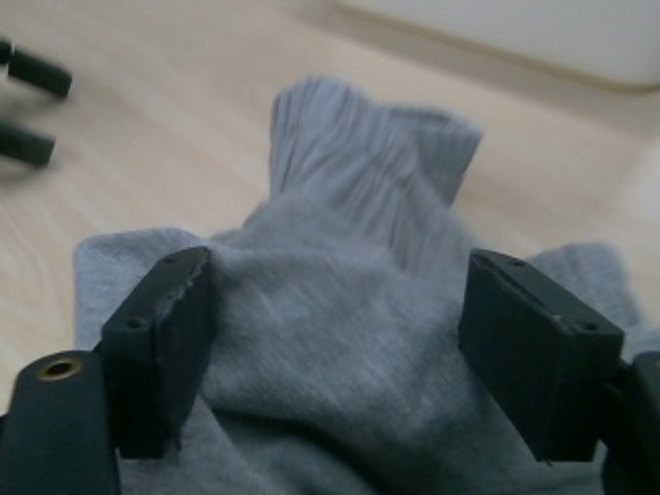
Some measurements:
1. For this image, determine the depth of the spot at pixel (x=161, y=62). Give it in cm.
34.9 centimetres
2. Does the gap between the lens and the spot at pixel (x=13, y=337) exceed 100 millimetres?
yes
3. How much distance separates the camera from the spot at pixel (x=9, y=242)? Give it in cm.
24.7 centimetres
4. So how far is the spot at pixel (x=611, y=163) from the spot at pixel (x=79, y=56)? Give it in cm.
40.2 centimetres
